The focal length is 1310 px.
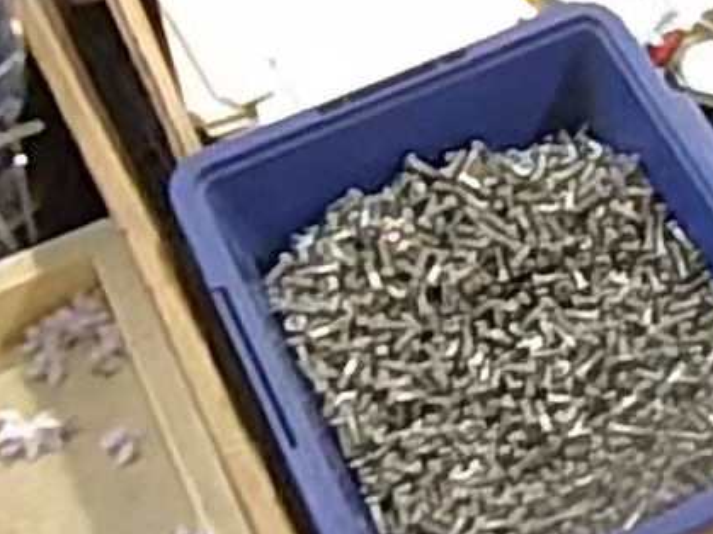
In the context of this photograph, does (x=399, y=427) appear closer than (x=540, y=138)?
Yes

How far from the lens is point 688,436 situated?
298 mm

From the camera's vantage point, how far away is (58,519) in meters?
0.354

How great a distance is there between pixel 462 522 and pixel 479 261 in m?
0.073

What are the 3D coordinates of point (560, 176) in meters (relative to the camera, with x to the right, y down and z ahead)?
(0.053, -0.024, 0.339)

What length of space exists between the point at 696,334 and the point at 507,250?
0.055 meters

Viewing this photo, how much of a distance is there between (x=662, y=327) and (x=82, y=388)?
0.159m

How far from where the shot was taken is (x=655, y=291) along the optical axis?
32.0 cm

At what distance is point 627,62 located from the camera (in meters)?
0.326

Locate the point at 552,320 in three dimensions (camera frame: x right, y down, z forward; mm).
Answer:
(50, 14, 333)

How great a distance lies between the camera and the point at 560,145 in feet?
1.145

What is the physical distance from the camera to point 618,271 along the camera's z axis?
1.076 ft

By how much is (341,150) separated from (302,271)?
33mm

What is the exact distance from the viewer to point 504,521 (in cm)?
29.5

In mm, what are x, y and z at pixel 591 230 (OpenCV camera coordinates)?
(60, -10, 333)

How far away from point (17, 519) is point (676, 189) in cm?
18.9

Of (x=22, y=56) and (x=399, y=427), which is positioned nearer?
(x=399, y=427)

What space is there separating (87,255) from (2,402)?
45 millimetres

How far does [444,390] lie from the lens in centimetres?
32.4

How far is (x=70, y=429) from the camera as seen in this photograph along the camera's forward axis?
367mm
